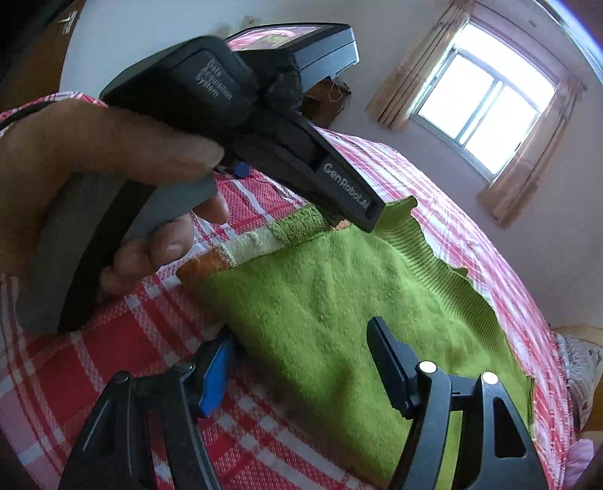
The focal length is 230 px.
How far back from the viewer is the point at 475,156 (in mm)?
1386

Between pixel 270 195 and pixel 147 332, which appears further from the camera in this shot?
pixel 270 195

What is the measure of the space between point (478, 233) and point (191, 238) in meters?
1.065

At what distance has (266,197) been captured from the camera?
19.1 cm

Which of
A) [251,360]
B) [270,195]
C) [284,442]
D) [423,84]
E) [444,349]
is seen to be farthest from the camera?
[423,84]

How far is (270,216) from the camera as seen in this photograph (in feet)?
0.579

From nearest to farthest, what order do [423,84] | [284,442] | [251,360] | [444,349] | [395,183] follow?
[284,442] → [251,360] → [444,349] → [395,183] → [423,84]

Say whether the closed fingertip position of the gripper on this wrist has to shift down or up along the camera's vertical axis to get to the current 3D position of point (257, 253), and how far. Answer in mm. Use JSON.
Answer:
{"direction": "up", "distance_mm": 39}

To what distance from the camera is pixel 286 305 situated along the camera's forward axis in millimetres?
116

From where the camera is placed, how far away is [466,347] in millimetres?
162

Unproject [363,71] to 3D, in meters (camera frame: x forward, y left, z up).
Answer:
(1.557, -0.542, 1.704)

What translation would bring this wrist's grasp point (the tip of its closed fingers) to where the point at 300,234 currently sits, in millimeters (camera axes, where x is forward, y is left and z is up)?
(29, 3, 53)

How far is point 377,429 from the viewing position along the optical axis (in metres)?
0.088

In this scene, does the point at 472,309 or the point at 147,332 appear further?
the point at 472,309

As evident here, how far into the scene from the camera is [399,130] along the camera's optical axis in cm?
163.4

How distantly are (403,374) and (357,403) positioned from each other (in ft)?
0.124

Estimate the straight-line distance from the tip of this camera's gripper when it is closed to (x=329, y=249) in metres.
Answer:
0.056

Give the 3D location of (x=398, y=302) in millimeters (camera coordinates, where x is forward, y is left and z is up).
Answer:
(159, -70, -33)

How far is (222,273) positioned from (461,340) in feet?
0.659

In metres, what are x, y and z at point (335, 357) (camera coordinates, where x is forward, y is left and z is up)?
(0.109, -0.016, -0.051)

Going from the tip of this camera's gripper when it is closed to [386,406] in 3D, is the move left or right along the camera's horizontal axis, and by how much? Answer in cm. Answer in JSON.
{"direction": "right", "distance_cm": 4.4}

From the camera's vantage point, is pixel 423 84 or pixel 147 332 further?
pixel 423 84

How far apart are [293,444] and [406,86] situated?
2.130 meters

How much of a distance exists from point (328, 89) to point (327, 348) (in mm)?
2002

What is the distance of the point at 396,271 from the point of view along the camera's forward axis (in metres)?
0.183

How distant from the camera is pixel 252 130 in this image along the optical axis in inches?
2.40

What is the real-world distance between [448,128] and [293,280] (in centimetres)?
211.2
